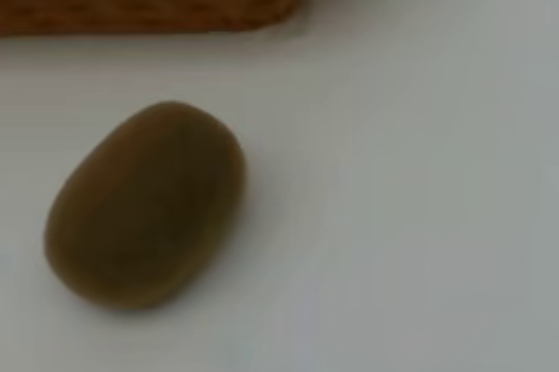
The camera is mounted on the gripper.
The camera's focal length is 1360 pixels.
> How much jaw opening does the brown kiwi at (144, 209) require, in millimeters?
79mm.
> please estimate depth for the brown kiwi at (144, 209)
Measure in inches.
17.9in.
